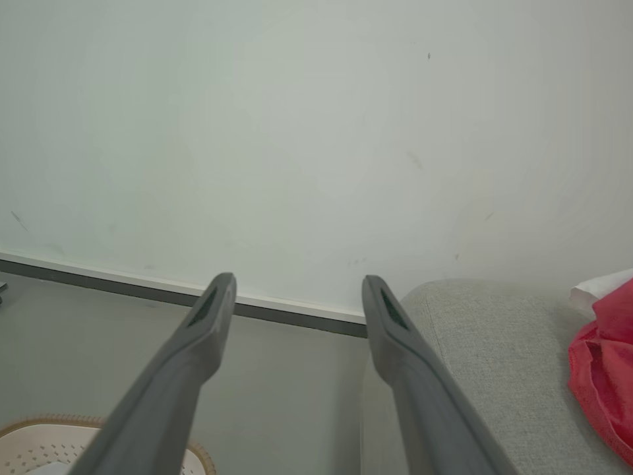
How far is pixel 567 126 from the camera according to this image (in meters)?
0.546

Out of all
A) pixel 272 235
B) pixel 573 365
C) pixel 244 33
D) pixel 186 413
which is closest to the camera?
pixel 186 413

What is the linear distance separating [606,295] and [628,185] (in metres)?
0.422

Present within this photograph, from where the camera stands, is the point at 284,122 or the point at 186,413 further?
the point at 284,122

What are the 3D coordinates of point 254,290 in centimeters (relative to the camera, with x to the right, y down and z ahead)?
(-15.2, 12.8, 76.5)

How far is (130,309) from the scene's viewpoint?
774 mm

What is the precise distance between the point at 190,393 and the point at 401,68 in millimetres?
585

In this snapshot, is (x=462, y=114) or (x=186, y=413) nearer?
(x=186, y=413)

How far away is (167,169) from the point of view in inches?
25.96

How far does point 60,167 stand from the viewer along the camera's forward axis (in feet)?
2.242

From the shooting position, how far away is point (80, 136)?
0.649 meters

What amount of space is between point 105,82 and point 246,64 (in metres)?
0.280

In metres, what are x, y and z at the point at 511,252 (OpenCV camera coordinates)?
(0.387, 0.030, 0.650)

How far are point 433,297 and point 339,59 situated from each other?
1.334 feet

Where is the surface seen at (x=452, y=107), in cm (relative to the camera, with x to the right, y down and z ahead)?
(22.4, -21.4, 55.5)

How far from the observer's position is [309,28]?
0.532m

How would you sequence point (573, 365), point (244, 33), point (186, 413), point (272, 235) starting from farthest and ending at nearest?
point (272, 235)
point (244, 33)
point (573, 365)
point (186, 413)

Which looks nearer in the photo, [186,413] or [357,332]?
[186,413]

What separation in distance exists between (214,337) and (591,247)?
77.7 cm

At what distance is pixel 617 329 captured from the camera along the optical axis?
10.00 inches

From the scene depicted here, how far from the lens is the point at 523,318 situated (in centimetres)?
34.3

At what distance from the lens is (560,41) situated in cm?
49.8

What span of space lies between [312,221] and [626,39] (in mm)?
570
